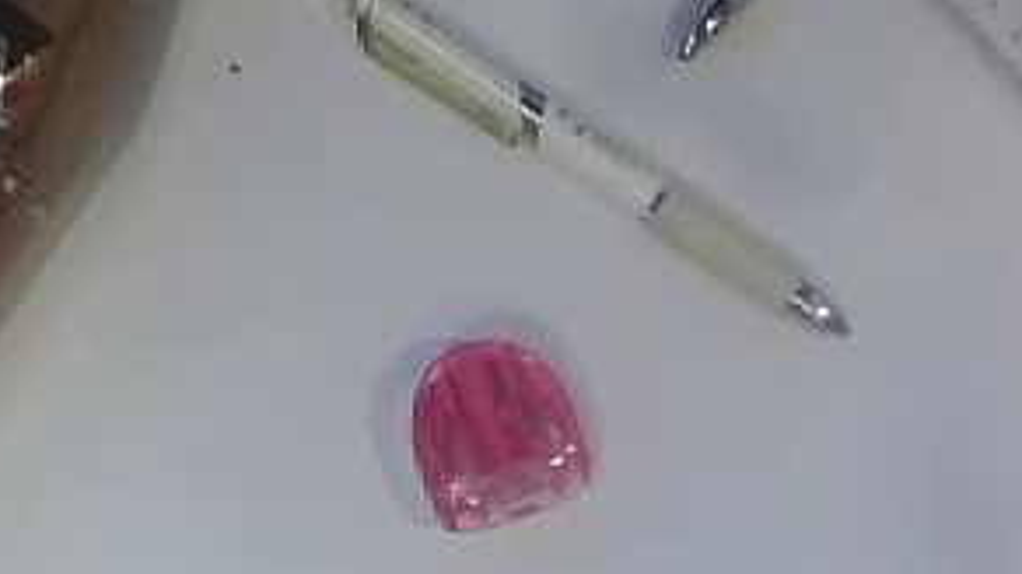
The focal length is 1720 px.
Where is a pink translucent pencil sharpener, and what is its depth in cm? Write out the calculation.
Location: (502, 449)
Opposite edges: (467, 346), (524, 518)
Apparent size = √((524 - 467)² + (518 - 346)²) = 181 px
Actual size ≈ 4.1 cm
Depth = focal length · actual size / apparent size = 1720 · 4.1 / 181 = 39.0 cm
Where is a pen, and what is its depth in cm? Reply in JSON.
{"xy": [432, 54], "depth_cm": 39.9}
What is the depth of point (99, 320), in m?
0.390
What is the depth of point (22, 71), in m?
0.345
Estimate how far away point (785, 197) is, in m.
0.416
